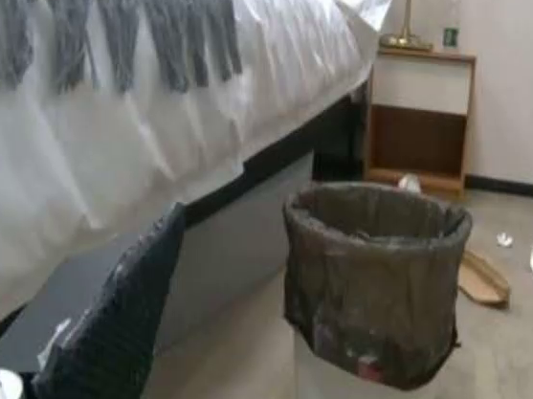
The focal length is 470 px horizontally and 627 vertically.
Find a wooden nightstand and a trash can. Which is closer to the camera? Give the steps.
Wooden nightstand: at (420, 96), depth ~ 167.8 cm
Trash can: at (376, 251), depth ~ 51.4 cm
Comparison: 51.4 < 167.8
Closer to the camera: trash can
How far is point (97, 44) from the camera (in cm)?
46.5
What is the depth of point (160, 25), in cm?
55.7
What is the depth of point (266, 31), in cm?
85.7
